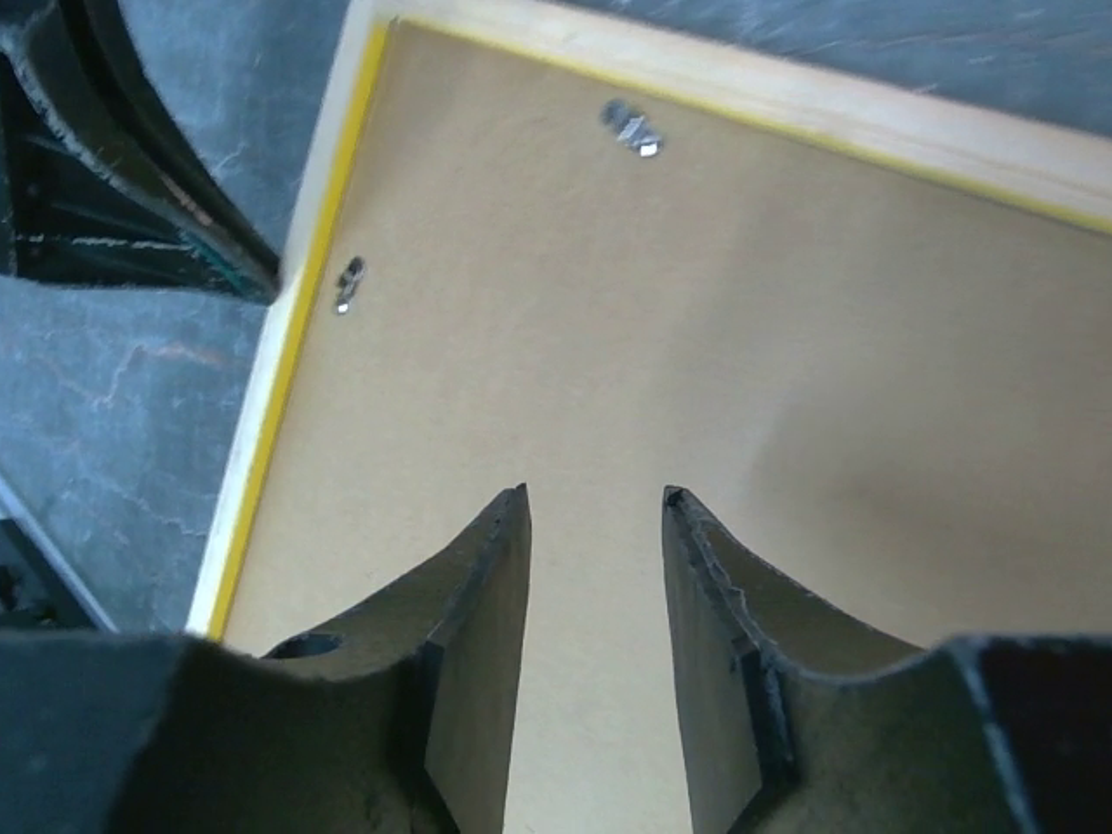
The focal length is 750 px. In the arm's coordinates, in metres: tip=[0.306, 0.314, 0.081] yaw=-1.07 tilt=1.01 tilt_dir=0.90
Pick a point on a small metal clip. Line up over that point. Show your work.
Small metal clip: at (348, 285)
Where the gripper would land: (730, 481)
Gap right in the picture ≈ -0.146 m
Gap up in the picture ≈ 0.067 m
Picture right, in the arm's axes = (cos(yaw), sin(yaw)) = (cos(-1.07), sin(-1.07)) = (0.480, -0.877)
Picture up, in the arm's axes = (-sin(yaw), cos(yaw)) = (0.877, 0.480)
Move = gap right × picture right + gap up × picture up = -0.146 × (0.480, -0.877) + 0.067 × (0.877, 0.480) = (-0.011, 0.160) m
Target = tip + move = (0.306, 0.314) + (-0.011, 0.160) = (0.295, 0.474) m
Distance to move = √((-0.011)² + 0.160²) = 0.160 m
Lined up to begin with (within 0.02 m)? 0.160 ≥ 0.02, so no
